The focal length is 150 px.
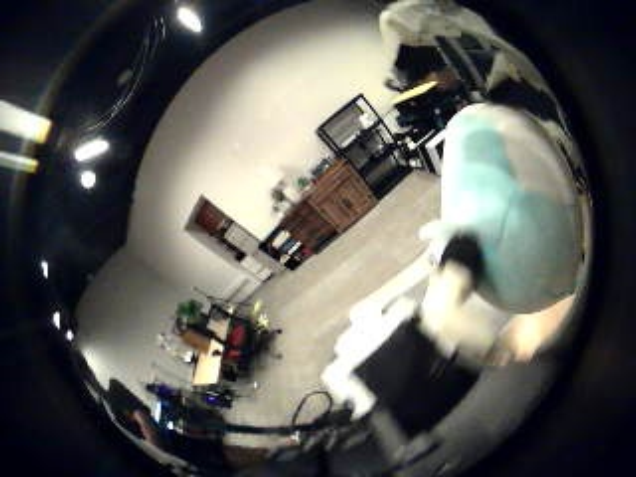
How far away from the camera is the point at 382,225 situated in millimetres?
1935

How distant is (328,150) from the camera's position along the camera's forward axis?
2215 millimetres

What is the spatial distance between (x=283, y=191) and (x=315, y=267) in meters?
1.329

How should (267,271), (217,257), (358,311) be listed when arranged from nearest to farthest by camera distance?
(358,311) < (217,257) < (267,271)

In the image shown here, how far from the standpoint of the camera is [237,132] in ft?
6.138

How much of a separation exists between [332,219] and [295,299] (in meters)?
1.387

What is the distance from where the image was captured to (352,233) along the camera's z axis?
7.599ft

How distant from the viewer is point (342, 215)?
2333 mm

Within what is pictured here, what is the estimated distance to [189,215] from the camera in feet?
7.695

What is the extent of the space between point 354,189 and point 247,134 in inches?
73.40

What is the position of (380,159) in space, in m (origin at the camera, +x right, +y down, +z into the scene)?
(0.996, -1.153, 2.073)

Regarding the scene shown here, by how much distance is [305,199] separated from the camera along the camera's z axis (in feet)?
7.245

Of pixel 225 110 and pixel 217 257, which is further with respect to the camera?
pixel 217 257

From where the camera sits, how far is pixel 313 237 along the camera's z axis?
2.566 m

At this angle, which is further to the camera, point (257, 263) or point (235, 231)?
point (257, 263)

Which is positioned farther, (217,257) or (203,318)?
(217,257)

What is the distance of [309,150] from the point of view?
7.142 feet

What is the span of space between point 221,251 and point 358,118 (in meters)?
3.769

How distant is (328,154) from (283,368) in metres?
3.133

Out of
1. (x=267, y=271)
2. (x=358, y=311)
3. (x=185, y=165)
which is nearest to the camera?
(x=358, y=311)

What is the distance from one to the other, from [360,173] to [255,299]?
11.224ft

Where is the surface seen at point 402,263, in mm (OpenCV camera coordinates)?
(855, 286, 1355)

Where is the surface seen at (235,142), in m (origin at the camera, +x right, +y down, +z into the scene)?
(-1.256, -1.442, 1.935)
